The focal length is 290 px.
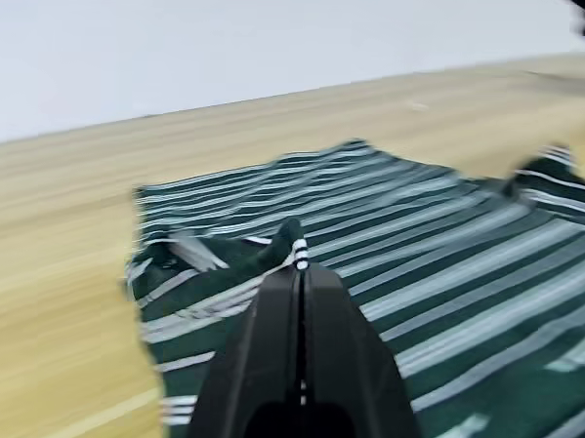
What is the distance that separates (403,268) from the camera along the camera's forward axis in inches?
7.55

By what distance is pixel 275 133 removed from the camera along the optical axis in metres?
0.497

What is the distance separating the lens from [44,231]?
28.1cm

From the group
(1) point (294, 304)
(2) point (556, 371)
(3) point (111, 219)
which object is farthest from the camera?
(3) point (111, 219)

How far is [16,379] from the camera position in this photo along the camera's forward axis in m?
0.148

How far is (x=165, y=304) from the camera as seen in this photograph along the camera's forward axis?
172mm

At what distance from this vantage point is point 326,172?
34.3 cm

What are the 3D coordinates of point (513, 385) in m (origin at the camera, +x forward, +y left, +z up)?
(0.121, -0.095, -0.072)

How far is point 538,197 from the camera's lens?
250mm

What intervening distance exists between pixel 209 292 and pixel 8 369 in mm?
115

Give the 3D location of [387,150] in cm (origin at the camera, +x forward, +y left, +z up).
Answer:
(39.5, -12.4, 8.8)

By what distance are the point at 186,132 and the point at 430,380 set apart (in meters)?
0.524

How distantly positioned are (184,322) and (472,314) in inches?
6.25

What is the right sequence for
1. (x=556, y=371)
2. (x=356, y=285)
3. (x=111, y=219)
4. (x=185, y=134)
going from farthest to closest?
(x=185, y=134), (x=111, y=219), (x=356, y=285), (x=556, y=371)

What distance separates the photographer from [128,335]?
165 millimetres

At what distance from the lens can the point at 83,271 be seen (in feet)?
0.732

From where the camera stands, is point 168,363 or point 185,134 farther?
point 185,134

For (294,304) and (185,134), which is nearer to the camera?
(294,304)

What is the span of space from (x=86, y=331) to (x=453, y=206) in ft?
0.953

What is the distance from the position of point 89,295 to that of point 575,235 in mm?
340

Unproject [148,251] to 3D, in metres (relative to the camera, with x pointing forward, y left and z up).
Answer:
(0.208, 0.102, -0.023)

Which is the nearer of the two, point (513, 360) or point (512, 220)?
point (513, 360)

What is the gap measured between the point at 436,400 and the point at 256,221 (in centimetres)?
18.3
